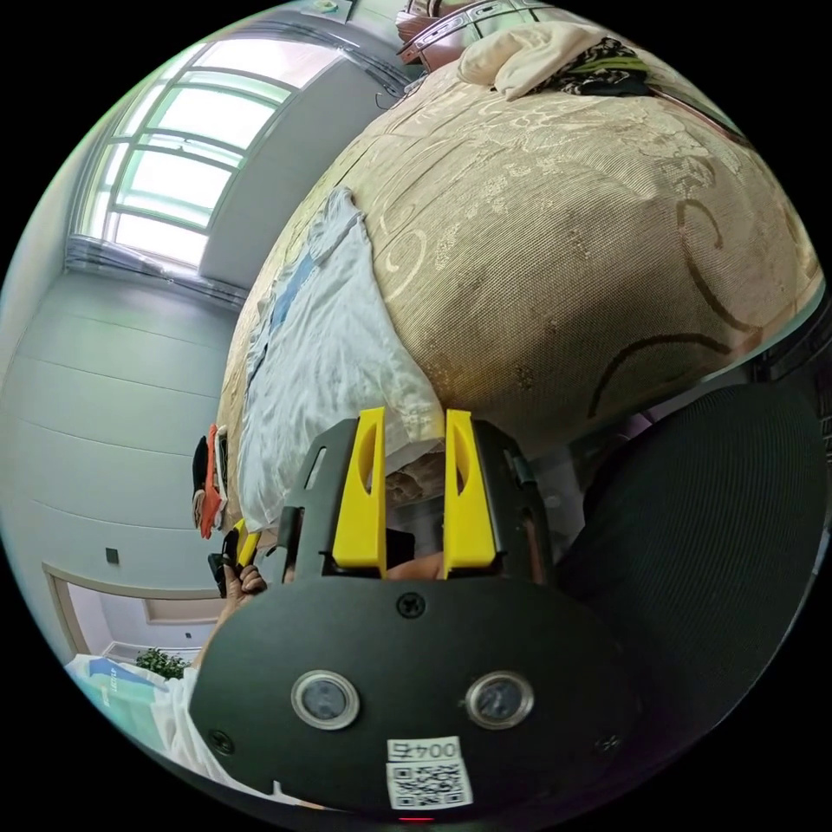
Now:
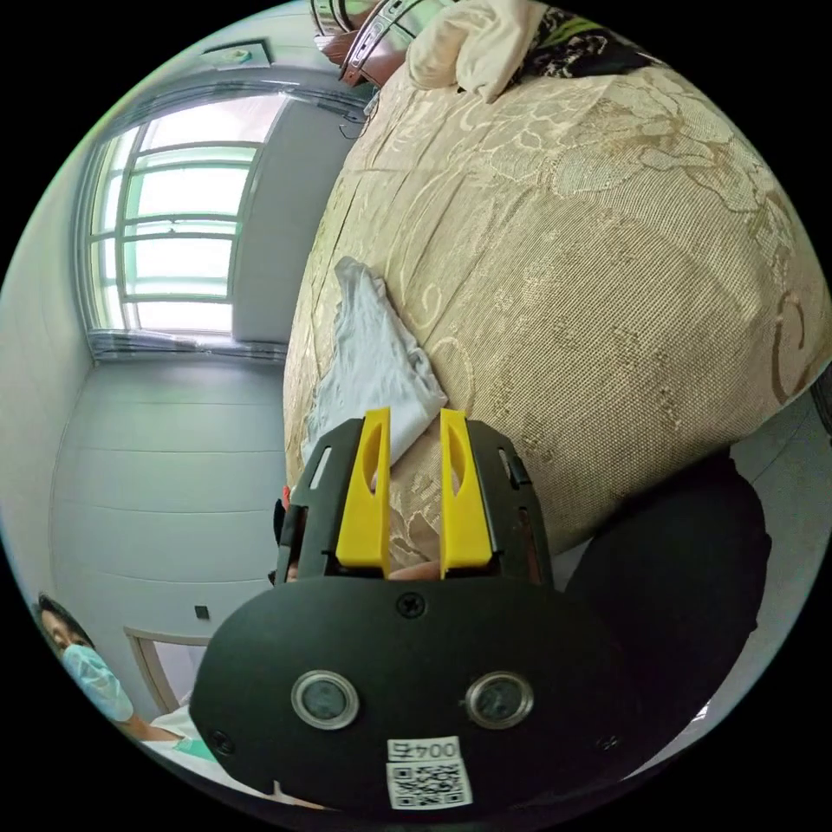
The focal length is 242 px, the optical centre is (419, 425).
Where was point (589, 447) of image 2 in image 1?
[517, 295]
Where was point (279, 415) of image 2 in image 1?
[223, 361]
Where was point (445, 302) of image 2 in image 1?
[415, 216]
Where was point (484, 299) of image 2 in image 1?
[447, 210]
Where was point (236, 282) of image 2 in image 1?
[219, 215]
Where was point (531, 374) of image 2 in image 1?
[472, 250]
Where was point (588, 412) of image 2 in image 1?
[517, 267]
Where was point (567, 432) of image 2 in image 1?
[497, 285]
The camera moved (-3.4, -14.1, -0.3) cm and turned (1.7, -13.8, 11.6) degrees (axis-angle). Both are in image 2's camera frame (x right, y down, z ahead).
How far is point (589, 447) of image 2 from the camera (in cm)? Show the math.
In image 1: (517, 295)
Lens distortion: too large to triangulate
Depth by eye ≈ 16.3 cm
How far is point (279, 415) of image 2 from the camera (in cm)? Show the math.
In image 1: (223, 361)
Lens distortion: too large to triangulate
Depth by eye ≈ 297.3 cm
